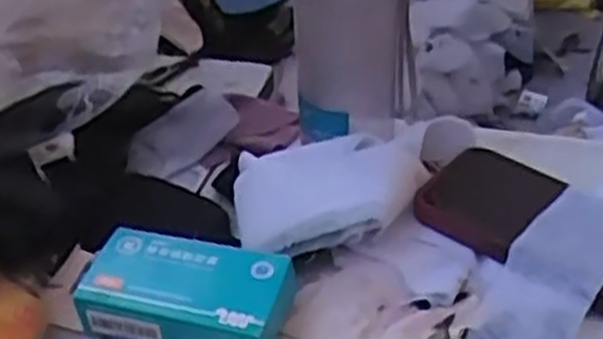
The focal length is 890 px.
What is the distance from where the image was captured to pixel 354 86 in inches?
22.39

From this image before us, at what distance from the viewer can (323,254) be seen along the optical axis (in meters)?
0.50

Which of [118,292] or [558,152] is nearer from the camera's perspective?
[118,292]

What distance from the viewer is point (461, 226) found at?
507 millimetres

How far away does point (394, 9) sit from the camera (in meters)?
0.51

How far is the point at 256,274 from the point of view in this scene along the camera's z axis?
461 millimetres

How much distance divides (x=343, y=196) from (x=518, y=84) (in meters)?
1.16

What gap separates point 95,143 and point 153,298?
6.49 inches

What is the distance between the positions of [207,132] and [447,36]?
87.5cm

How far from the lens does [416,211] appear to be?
524 millimetres

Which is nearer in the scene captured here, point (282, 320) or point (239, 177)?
point (282, 320)

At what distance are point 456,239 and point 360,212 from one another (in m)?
0.07

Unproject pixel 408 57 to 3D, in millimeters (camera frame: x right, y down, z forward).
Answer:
(67, -70, 559)

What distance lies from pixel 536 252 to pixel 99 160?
0.28 metres

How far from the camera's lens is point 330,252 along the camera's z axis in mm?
497

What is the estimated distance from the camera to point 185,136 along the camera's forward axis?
0.61m

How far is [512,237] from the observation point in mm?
497

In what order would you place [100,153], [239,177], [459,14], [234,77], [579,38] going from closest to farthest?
[239,177], [100,153], [234,77], [459,14], [579,38]

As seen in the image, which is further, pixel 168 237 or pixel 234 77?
pixel 234 77

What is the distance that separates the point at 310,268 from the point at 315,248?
0.051ft

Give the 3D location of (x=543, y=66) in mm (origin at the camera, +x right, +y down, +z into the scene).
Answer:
(447, -189, 1626)

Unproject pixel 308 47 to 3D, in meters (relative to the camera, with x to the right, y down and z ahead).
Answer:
(0.004, -0.075, 0.546)

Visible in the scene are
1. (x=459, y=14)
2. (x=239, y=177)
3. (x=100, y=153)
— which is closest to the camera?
(x=239, y=177)
